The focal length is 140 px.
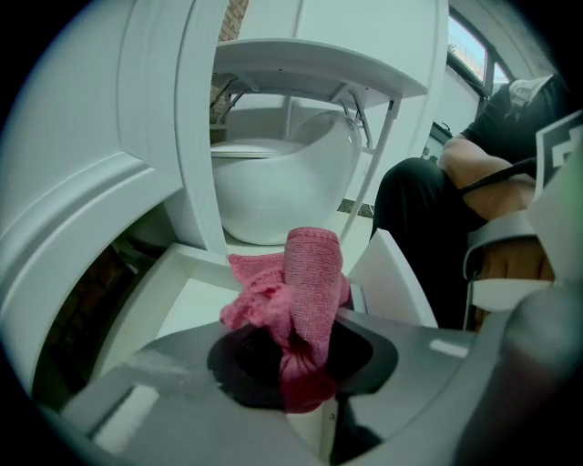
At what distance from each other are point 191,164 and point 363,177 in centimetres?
104.0

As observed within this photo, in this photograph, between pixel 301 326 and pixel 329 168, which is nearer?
pixel 301 326

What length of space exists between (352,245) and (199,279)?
31.04 inches

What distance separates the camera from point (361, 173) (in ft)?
2.856

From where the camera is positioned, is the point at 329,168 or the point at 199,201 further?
the point at 329,168

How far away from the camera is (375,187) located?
90.7 centimetres

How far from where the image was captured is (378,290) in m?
0.104

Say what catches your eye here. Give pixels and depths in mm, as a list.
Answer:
- cloth (304, 282): 73 mm

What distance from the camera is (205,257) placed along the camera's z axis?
152 mm

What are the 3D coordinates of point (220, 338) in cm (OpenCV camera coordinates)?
(-3.7, 5.2, 5.5)

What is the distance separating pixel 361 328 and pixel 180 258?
0.686 ft

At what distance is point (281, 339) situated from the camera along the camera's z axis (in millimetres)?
66

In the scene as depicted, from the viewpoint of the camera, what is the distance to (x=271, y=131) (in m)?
0.768

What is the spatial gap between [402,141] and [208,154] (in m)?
1.140

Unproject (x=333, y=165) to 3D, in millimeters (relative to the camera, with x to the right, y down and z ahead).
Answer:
(143, -253, 449)

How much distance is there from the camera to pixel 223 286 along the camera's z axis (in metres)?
0.176

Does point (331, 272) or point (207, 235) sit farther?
point (207, 235)

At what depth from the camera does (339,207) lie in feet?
3.402
